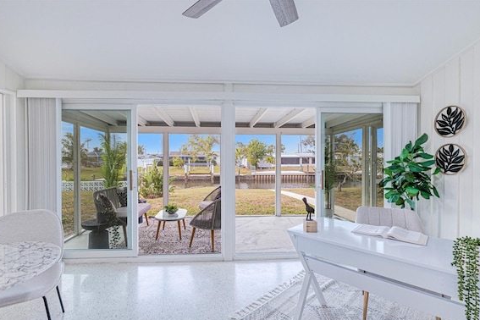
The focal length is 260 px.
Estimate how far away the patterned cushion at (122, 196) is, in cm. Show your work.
Opposite edges: (121, 186), (122, 206)
True span: about 26.2 cm
Span in the image = sqrt((122 - 121)^2 + (206 - 186)^2) = 20 px
Distance = focal length * true span / span in the image = 260 * 26.2 / 20 = 340.6 cm
